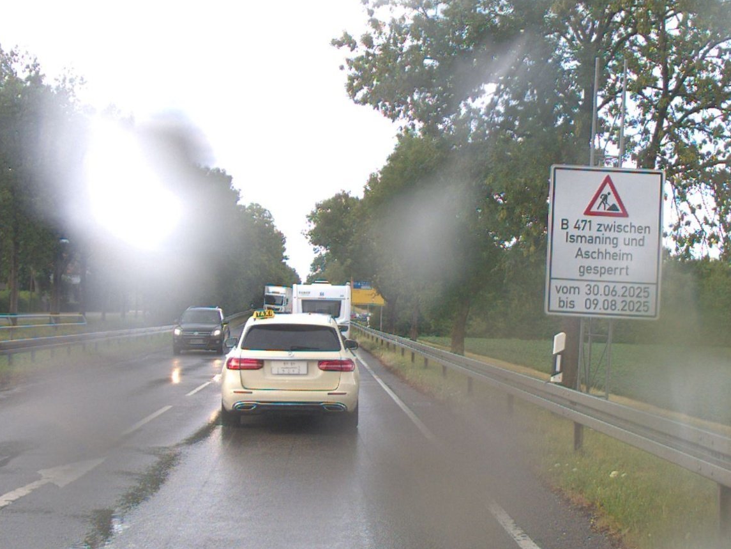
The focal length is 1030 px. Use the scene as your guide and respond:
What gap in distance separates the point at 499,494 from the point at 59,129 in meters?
45.1

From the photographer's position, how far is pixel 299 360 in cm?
1285

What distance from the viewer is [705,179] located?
20.1 metres

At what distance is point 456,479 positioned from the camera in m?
9.48

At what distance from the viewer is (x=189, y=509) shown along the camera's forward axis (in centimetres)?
804

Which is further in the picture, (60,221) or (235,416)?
(60,221)

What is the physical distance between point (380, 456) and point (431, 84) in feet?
54.7

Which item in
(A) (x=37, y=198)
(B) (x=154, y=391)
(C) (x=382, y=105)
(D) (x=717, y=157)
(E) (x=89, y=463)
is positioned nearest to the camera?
(E) (x=89, y=463)

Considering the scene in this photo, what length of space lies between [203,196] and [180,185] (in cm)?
173

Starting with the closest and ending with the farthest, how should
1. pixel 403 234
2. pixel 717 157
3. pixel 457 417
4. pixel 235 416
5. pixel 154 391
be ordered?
pixel 235 416 < pixel 457 417 < pixel 154 391 < pixel 717 157 < pixel 403 234

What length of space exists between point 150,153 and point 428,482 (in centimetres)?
5640

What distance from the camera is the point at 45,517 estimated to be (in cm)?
756

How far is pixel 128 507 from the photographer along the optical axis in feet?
26.3

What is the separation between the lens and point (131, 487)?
8823 mm

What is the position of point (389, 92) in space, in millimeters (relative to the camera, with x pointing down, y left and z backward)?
(-3844, -533, -23035)

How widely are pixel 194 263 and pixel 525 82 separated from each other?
5301cm

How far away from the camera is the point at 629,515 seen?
7479 millimetres

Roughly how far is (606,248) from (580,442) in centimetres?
770

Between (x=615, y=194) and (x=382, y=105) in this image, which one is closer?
(x=615, y=194)

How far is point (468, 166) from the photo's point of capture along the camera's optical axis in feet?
85.1

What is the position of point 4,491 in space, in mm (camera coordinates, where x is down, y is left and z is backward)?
(1736, 3032, -8589)

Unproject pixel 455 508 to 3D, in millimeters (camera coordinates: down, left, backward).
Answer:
(1751, -709, -8062)

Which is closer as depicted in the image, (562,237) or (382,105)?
(562,237)
